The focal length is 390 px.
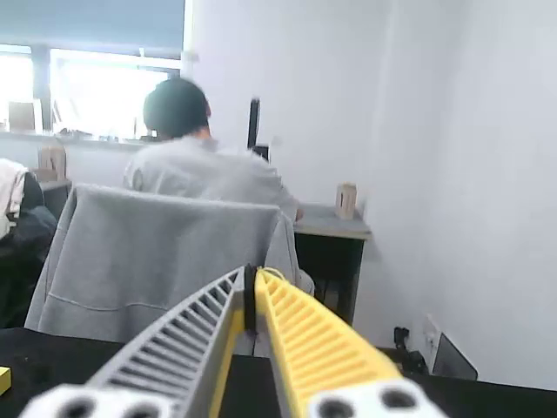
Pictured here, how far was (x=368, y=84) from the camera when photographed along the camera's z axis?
1.950 m

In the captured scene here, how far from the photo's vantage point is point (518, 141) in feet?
3.560

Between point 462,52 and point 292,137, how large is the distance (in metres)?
0.857

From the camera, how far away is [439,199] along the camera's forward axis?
4.825ft

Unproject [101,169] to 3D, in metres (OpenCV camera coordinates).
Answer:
(-0.917, -0.190, 2.170)

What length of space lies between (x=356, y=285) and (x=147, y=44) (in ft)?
5.255

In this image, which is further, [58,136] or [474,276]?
[58,136]

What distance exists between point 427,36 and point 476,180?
697mm

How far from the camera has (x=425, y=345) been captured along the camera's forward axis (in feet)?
5.107

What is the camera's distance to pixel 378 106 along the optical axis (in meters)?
2.016

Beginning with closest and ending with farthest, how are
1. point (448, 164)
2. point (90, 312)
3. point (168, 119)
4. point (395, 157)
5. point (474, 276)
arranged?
point (90, 312) → point (168, 119) → point (474, 276) → point (448, 164) → point (395, 157)

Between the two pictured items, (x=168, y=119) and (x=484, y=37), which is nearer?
(x=168, y=119)

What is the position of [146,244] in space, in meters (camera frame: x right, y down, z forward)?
(-0.227, 0.074, 0.733)

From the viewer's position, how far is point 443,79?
4.876 feet

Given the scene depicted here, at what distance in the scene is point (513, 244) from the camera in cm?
107.8

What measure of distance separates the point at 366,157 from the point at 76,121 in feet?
5.140

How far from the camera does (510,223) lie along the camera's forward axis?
1095mm

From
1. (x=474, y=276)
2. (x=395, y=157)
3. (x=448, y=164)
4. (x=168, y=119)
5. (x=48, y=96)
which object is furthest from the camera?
(x=48, y=96)

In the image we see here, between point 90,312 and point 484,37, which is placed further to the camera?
point 484,37

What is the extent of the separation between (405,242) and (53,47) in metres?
1.992

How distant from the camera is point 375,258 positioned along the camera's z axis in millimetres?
1857

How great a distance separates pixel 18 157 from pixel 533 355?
241.7 centimetres

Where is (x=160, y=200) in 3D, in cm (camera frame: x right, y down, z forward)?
(-19.7, -0.6, 71.6)
